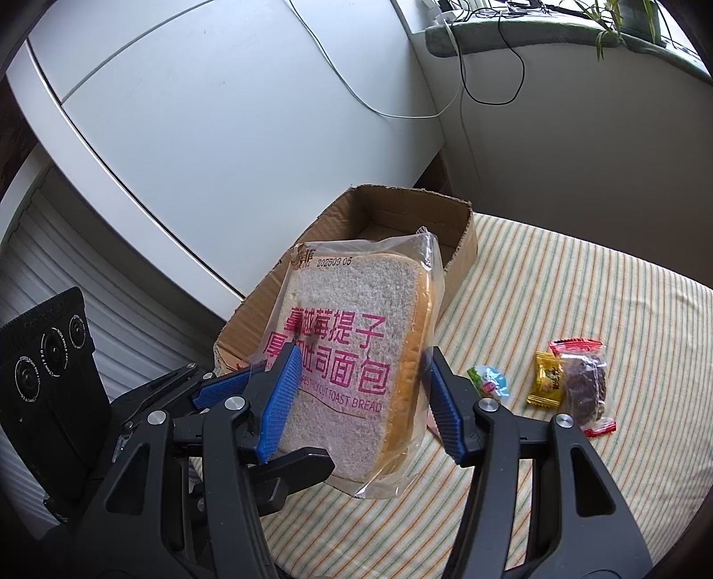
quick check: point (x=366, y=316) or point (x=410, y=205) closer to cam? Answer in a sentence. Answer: Point (x=366, y=316) is nearer.
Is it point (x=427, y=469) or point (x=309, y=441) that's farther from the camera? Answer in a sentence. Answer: That's point (x=427, y=469).
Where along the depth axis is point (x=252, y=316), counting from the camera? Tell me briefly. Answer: Roughly 29.0 cm.
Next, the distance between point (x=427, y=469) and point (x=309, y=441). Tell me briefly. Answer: Straight line: 12.4 cm.
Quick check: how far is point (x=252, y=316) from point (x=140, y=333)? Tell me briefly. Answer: Estimated: 26.7 cm.
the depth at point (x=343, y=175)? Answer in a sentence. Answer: I'd say 43.5 cm.
